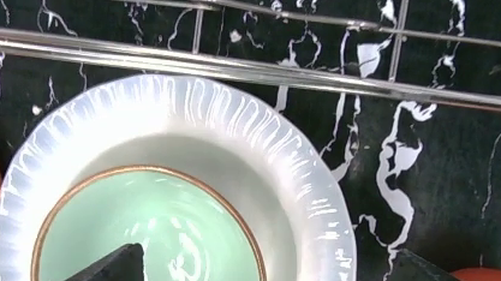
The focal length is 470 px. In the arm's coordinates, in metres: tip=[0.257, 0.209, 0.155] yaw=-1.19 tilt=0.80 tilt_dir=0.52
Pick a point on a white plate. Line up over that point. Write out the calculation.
White plate: pixel (299, 183)
Going straight down, the gripper lands at: (292, 220)
Error right in the image: about 0.004 m
Error up in the image: about 0.020 m
Image right, in the arm's axes = (cos(yaw), sin(yaw)) = (cos(-1.19), sin(-1.19)) = (0.372, -0.928)
Image up, in the arm's axes = (-sin(yaw), cos(yaw)) = (0.928, 0.372)
Move = error right * image right + error up * image up = 0.004 * (0.372, -0.928) + 0.020 * (0.928, 0.372) = (0.020, 0.004) m
Goal = tip + move = (0.257, 0.209) + (0.020, 0.004) = (0.277, 0.213) m
Distance to move = sqrt(0.020^2 + 0.004^2) = 0.02040 m
Lined up already (within 0.02 m)? 0.02040 >= 0.02, so no
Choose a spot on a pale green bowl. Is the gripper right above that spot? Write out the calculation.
Pale green bowl: pixel (180, 232)
Going straight down, the gripper lands at: (292, 220)
Error right in the image: about -0.066 m
Error up in the image: about -0.008 m
Image right, in the arm's axes = (cos(yaw), sin(yaw)) = (cos(-1.19), sin(-1.19)) = (0.372, -0.928)
Image up, in the arm's axes = (-sin(yaw), cos(yaw)) = (0.928, 0.372)
Move = error right * image right + error up * image up = -0.066 * (0.372, -0.928) + (-0.008) * (0.928, 0.372) = (-0.032, 0.058) m
Goal = tip + move = (0.257, 0.209) + (-0.032, 0.058) = (0.225, 0.267) m
Distance to move = sqrt((-0.032)^2 + 0.058^2) = 0.066 m
Lined up (within 0.02 m)? 0.066 >= 0.02, so no
